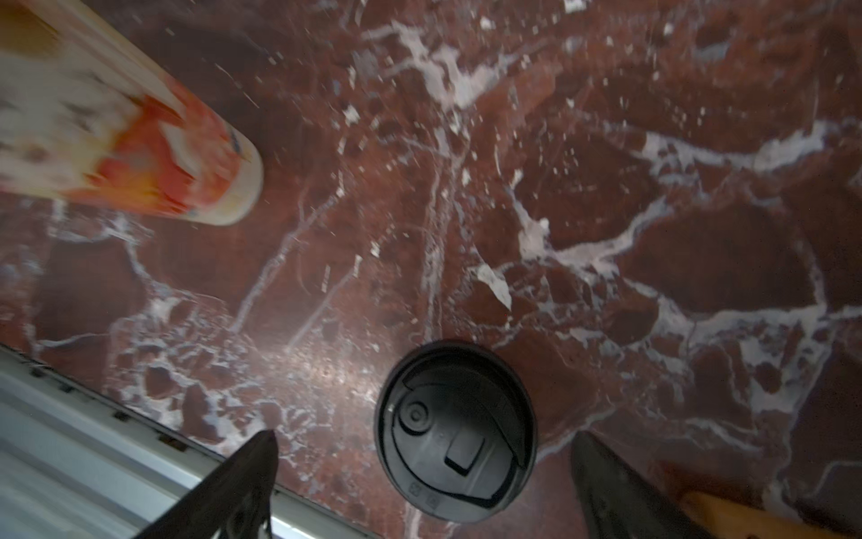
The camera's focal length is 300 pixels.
How far back from the lens is the loose black lid? [centimeters] No need to be exact. Digits only. -> 16
Test item: indicate whether the loose black lid is located left or right of the gripper. -> right
